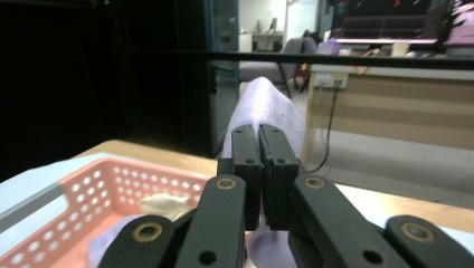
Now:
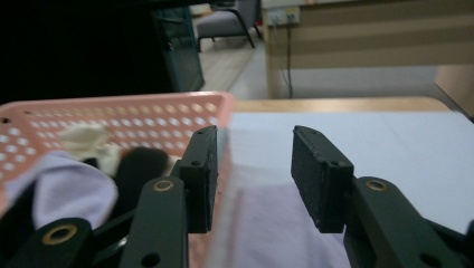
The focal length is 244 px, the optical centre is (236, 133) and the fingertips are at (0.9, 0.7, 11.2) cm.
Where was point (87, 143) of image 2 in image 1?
[166, 210]
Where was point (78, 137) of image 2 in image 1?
[160, 204]
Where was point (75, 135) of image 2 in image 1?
[157, 202]
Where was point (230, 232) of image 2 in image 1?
out of view
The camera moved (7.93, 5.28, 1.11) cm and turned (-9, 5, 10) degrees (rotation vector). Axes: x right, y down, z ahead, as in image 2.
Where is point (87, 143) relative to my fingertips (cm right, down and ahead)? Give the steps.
Same point in image 1: (166, 210)
Lens distortion: small
Corrected for the turn = (166, 210) rotated by (9, -5, -10) degrees = (157, 184)
Parallax in x = 157 - 87 = 70 px
Pixels from centre = 157 - 236 = -79 px
Depth = (focal length × move right - pixels from centre × move ahead) / parallax = (244 × 7.93 - (-79) × 1.11) / 70 = (1934.92 - (-87.69)) / 70 = 2022.61 / 70 = 28.9 cm
Right of the camera ≈ -17.8 cm
Down from the camera ≈ 1.2 cm
Offset = (right, down, depth) - fingertips = (-17.8, 1.2, 28.9) - (0.9, 0.7, 11.2) = (-18.7, 0.5, 17.7) cm
Would closing now pinch that exact spot? no
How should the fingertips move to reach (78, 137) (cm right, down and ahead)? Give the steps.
Same point in image 1: (160, 204)
Lens distortion: small
Corrected for the turn = (160, 204) rotated by (9, -5, -10) degrees = (150, 179)
Parallax in x = 150 - 78 = 72 px
Pixels from centre = 150 - 236 = -86 px
Depth = (focal length × move right - pixels from centre × move ahead) / parallax = (244 × 7.93 - (-86) × 1.11) / 72 = (1934.92 - (-95.46)) / 72 = 2030.38 / 72 = 28.2 cm
Right of the camera = (x - centre x) × depth / focal length = (78 - 236) × 28.2 / 244 = -18.3 cm
Down from the camera = (y - centre y) × depth / focal length = (137 - 133) × 28.2 / 244 = 0.5 cm
Offset = (right, down, depth) - fingertips = (-18.3, 0.5, 28.2) - (0.9, 0.7, 11.2) = (-19.2, -0.2, 17.0) cm
Would closing now pinch that exact spot? no
